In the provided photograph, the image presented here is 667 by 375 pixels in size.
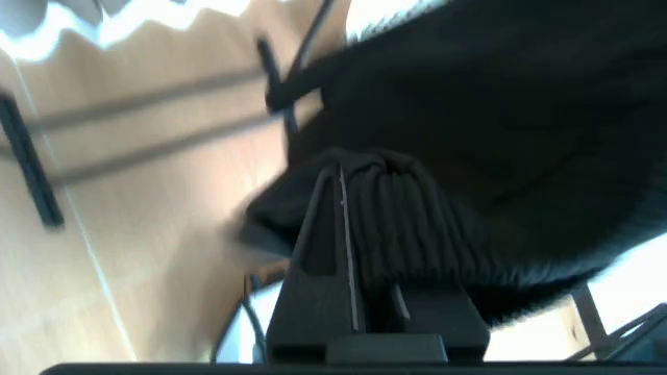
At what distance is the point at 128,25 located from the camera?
1.080 metres

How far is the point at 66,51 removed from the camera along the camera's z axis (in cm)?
101.3

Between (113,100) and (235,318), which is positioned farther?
(113,100)

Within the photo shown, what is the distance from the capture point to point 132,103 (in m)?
1.053

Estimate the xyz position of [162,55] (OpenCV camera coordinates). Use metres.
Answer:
(-0.545, -0.423, 1.101)

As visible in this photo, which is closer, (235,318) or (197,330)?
(235,318)

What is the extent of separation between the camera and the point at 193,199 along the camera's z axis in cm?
108.7

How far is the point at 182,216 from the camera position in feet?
3.517

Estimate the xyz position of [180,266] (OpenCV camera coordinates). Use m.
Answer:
(-0.463, 0.247, 1.054)

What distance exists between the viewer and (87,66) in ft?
3.368

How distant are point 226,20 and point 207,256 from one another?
31.85 inches

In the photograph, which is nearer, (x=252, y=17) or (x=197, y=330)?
(x=197, y=330)

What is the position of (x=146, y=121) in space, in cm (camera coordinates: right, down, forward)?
(-57.5, -20.3, 106.3)

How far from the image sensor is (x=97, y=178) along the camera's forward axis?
100.5 cm

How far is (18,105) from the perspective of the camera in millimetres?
958

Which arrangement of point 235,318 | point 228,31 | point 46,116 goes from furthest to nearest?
point 228,31
point 46,116
point 235,318

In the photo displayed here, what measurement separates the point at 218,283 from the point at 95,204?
430 mm

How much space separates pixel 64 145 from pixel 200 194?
1.314 ft

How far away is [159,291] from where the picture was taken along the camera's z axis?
1025 millimetres

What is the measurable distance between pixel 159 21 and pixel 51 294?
88.6 centimetres

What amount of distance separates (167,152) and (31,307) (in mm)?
552

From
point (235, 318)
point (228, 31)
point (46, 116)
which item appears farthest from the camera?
point (228, 31)

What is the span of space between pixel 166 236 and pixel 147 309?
0.718ft
